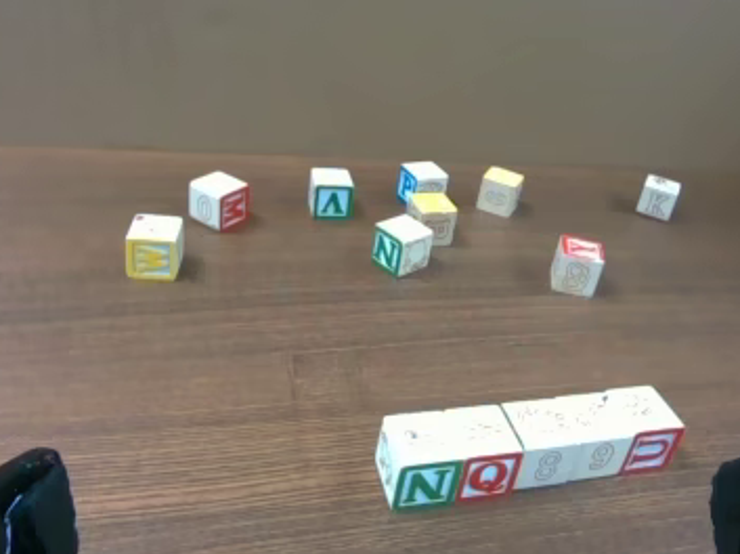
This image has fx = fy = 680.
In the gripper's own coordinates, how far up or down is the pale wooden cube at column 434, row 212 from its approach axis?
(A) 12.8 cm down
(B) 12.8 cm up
A

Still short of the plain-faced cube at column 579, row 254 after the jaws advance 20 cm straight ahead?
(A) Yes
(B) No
A

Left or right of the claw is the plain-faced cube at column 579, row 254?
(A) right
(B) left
A

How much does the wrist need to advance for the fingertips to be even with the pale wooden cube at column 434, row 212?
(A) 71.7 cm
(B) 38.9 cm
B

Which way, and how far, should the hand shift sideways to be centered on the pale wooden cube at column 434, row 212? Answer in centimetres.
2.0 cm to the right

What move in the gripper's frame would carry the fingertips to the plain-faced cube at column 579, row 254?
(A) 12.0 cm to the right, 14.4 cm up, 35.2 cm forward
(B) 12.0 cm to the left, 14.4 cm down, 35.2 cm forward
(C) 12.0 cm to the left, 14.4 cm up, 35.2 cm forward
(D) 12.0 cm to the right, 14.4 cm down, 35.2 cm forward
D

